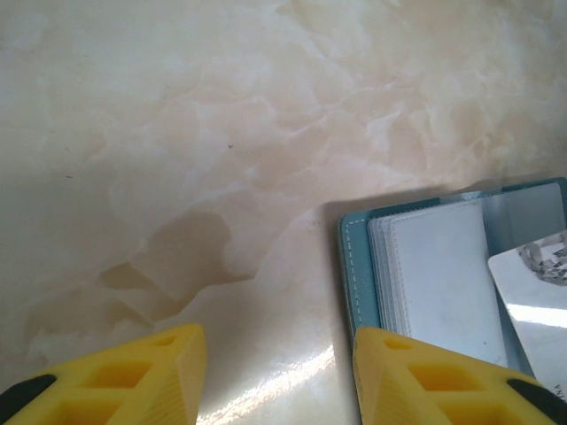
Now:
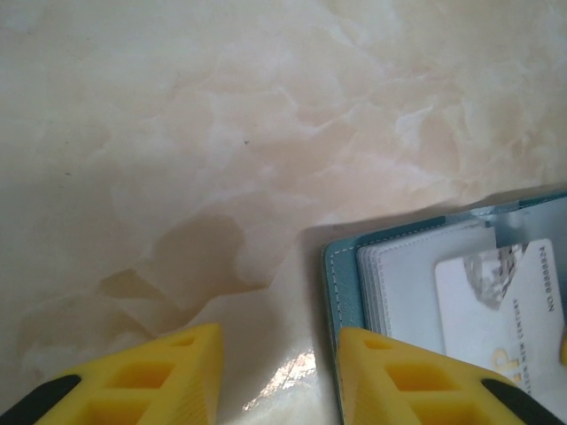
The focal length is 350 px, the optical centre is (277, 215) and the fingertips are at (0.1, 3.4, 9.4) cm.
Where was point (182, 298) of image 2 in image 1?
[175, 289]
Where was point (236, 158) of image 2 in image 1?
[222, 161]
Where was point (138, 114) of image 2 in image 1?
[131, 123]
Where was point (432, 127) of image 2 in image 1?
[400, 131]
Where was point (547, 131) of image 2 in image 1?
[506, 132]
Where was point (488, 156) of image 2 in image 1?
[453, 156]
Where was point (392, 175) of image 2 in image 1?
[366, 174]
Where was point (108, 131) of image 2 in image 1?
[104, 138]
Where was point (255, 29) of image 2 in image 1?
[236, 45]
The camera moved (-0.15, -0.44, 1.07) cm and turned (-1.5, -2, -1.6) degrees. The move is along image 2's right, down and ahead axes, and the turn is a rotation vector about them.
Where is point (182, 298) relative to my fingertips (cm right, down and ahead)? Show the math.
Match in image 1: (175, 289)
Lens distortion: small
Without the rotation = (175, 289) rotated by (1.5, 2, 1.6) degrees = (187, 276)
Disparity in y = 276 − 298 = -22 px
Pixels from centre = 276 − 215 = 61 px
Depth = (focal length × move down − pixels from centre × move ahead) / disparity = (350 × (-0.44) − 61 × 1.07) / (-22) = (-154 − 65.27) / (-22) = -219.27 / (-22) = 10.0 cm
Right of the camera = (x − centre x) × depth / focal length = (182 − 277) × 10.0 / 350 = -2.7 cm
Down from the camera = (y − centre y) × depth / focal length = (298 − 215) × 10.0 / 350 = 2.4 cm
Offset = (right, down, depth) − fingertips = (-2.7, 2.4, 10.0) − (0.1, 3.4, 9.4) = (-2.8, -1.0, 0.6) cm
Between the fingers? maybe
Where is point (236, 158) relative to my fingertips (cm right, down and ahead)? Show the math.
Match in image 1: (222, 161)
Lens distortion: small
Without the rotation = (222, 161) rotated by (1.5, 2, 1.6) degrees = (236, 151)
Disparity in y = 151 − 158 = -7 px, too small to triangulate
Depth ≈ 10.4 cm
Right of the camera = (x − centre x) × depth / focal length = (236 − 277) × 10.4 / 350 = -1.2 cm
Down from the camera = (y − centre y) × depth / focal length = (158 − 215) × 10.4 / 350 = -1.7 cm
Offset = (right, down, depth) − fingertips = (-1.2, -1.7, 10.4) − (0.1, 3.4, 9.4) = (-1.3, -5.1, 1.0) cm
Between the fingers? no
